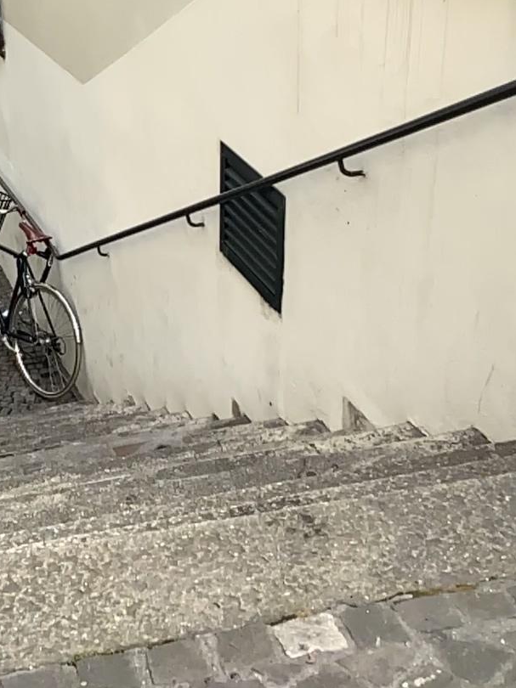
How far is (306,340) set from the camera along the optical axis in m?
4.72

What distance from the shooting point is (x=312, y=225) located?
4.52 metres

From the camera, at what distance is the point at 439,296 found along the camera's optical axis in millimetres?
3802

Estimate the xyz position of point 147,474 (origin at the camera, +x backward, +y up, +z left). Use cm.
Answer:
(-365, -34, 30)

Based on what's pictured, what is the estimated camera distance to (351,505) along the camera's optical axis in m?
2.59

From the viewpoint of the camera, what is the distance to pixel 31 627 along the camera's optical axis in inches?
88.8

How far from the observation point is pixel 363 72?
396cm

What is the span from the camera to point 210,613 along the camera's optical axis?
2.29 meters

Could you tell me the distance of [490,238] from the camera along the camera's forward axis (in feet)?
11.4

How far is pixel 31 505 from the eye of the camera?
329 centimetres
